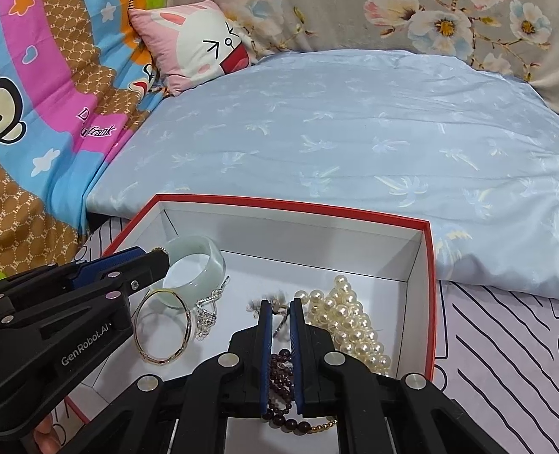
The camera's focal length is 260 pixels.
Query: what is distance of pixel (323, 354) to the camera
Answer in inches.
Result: roughly 3.2 in
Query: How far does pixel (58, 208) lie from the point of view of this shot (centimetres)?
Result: roughly 31.0 cm
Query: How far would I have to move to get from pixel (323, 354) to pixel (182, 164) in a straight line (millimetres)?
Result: roughly 294 mm
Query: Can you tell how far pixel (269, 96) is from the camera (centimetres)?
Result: roughly 45.8 cm
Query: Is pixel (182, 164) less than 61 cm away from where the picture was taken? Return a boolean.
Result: true
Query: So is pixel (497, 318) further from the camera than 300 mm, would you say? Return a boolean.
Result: false
